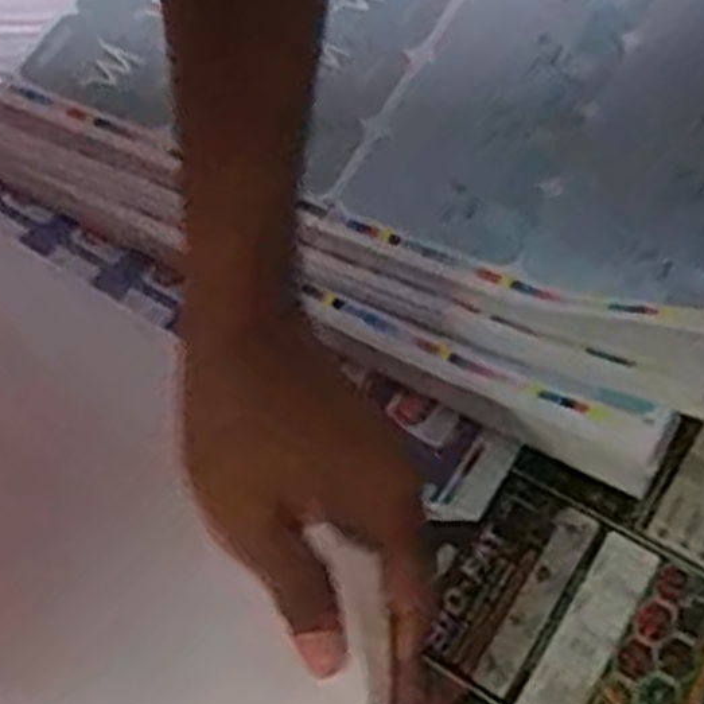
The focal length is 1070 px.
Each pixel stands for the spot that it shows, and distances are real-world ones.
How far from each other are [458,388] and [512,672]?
0.421ft

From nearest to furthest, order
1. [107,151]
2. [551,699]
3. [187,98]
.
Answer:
[187,98] < [551,699] < [107,151]

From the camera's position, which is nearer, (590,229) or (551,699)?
(551,699)

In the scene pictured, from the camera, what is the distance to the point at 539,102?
574mm

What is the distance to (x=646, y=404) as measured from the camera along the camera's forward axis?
47.5 cm

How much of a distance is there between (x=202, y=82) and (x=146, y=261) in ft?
0.625

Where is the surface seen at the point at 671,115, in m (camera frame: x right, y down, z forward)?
(0.170, -0.126, 0.572)

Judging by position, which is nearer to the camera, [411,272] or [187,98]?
[187,98]

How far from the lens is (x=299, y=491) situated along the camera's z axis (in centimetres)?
36.1

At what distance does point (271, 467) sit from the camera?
14.32 inches

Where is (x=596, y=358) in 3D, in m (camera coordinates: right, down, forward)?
(0.110, 0.003, 0.486)

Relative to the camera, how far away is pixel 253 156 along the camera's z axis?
0.387 metres

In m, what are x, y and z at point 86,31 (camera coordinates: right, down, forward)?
(-0.147, -0.178, 0.587)

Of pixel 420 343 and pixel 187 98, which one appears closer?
pixel 187 98

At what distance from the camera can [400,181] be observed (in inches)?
21.33

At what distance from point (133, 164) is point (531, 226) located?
20.6 cm

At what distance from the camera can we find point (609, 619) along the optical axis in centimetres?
46.6

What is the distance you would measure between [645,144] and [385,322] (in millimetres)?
174

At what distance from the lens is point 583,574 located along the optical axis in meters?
0.476

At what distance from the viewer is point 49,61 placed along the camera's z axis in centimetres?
58.9

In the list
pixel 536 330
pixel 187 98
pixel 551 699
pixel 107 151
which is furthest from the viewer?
pixel 107 151

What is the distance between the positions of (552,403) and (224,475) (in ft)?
0.591

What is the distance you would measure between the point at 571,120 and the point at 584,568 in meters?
0.238
